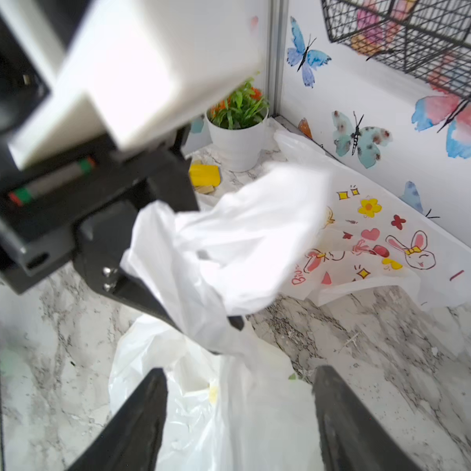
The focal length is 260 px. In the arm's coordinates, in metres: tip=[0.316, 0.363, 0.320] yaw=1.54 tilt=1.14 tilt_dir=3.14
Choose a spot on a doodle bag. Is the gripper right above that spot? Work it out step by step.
Doodle bag: at (377, 246)
Where the gripper would land: (246, 438)
Error right in the image ~ 0.204 m
Error up in the image ~ 0.219 m
Image right, in the arm's axes = (cos(yaw), sin(yaw)) = (cos(1.54), sin(1.54)) = (0.031, 1.000)
Image up, in the arm's axes = (-sin(yaw), cos(yaw)) = (-1.000, 0.031)
Move = error right * image right + error up * image up = 0.204 * (0.031, 1.000) + 0.219 * (-1.000, 0.031) = (-0.213, 0.211) m
New position = tip + move = (0.316, 0.363) + (-0.213, 0.211) = (0.103, 0.574) m
Length of the move = sqrt((-0.213)**2 + 0.211**2) = 0.300 m
Lined up (within 0.02 m)? 0.300 >= 0.02, so no
